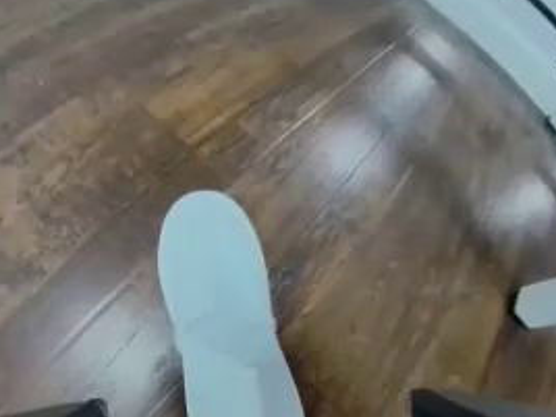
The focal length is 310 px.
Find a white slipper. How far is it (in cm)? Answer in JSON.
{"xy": [241, 401], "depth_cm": 29.3}
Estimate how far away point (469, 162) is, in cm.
53.3
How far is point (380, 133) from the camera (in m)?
0.48
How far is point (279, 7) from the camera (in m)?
0.54
